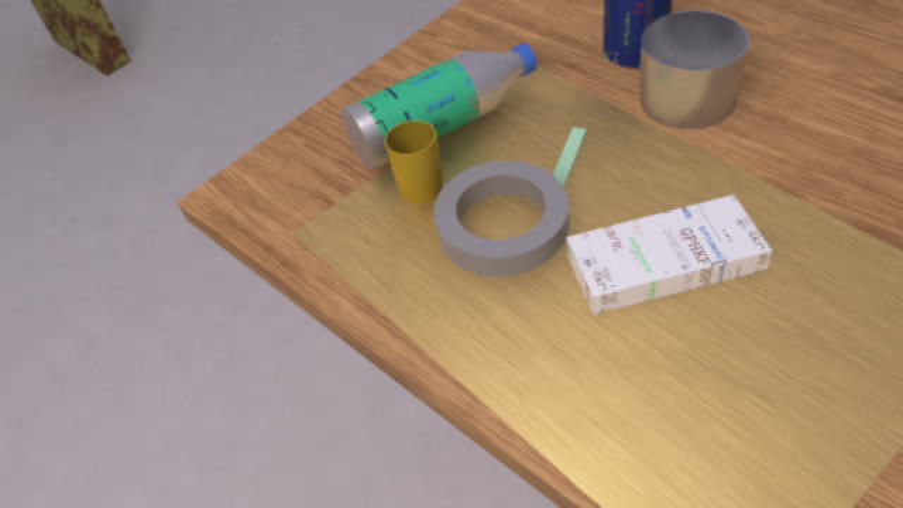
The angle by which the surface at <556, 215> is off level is 1°.
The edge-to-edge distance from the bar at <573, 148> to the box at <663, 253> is 77 mm.
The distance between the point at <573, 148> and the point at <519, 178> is 77 mm.
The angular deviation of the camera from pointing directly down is 42°.
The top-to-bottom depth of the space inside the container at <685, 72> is 63 mm.
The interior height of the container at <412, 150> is 60 mm.
